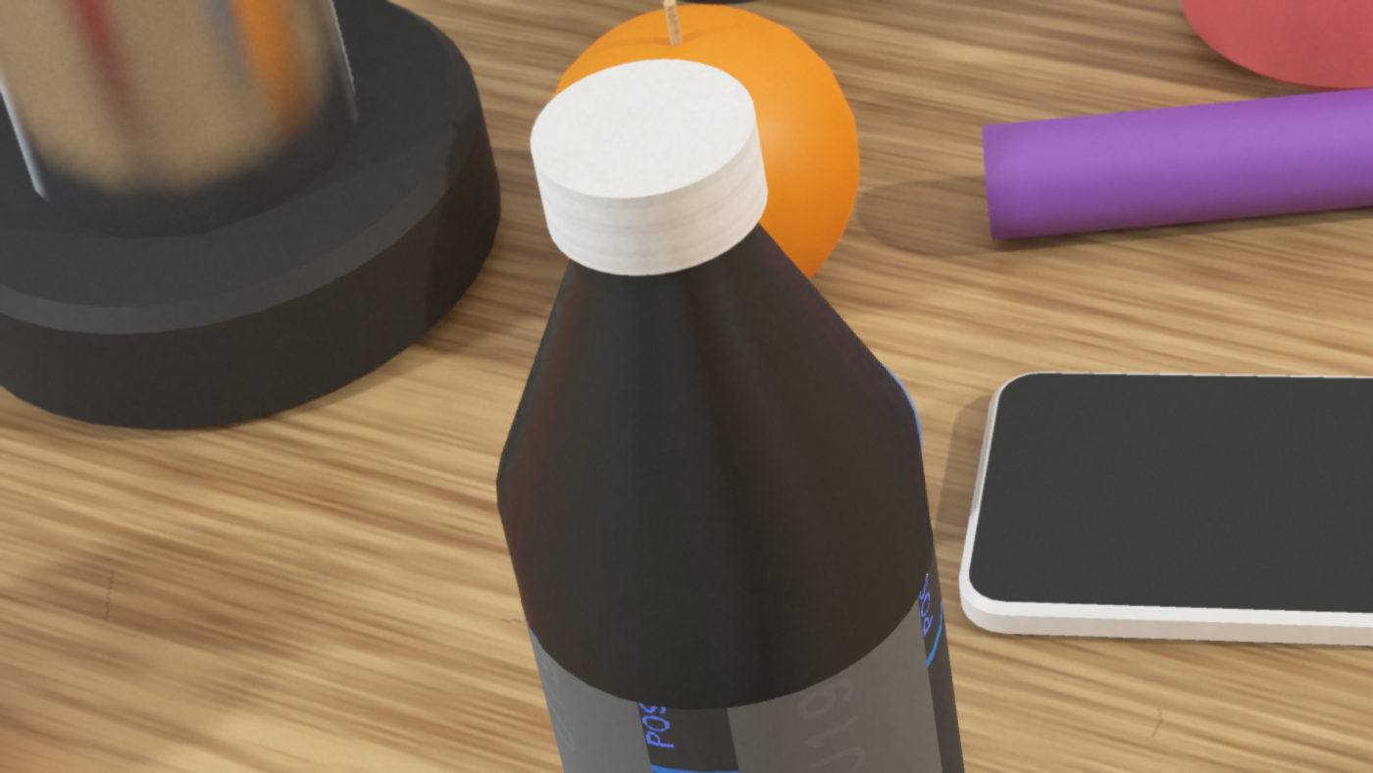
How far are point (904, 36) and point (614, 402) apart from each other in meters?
0.35

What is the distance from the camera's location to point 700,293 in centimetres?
43.5

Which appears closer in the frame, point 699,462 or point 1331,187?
point 699,462

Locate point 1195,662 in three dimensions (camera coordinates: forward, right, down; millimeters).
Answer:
(614, 96, 52)

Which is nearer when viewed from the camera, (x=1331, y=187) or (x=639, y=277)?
(x=639, y=277)

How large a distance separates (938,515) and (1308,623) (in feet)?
0.27

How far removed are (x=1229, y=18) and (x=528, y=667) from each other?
22.7cm

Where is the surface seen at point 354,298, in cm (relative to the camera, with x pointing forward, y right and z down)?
(69.5, -7.1, -1.9)

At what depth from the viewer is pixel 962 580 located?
24.77 inches

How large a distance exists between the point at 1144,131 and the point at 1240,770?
16.1cm

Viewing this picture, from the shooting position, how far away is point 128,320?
0.69 meters

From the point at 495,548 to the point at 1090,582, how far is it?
12.3 cm

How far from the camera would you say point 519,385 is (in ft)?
2.31

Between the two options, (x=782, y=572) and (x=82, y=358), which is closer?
(x=782, y=572)

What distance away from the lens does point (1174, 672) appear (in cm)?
61.3

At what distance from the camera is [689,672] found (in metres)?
0.46

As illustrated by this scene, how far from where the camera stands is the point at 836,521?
0.45 m

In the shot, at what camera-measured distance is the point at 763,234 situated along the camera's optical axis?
0.45 meters

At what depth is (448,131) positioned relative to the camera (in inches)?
28.20

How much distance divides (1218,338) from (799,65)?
4.10 inches

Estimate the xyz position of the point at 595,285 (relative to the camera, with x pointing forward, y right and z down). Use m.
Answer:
(0.438, -0.012, -0.013)
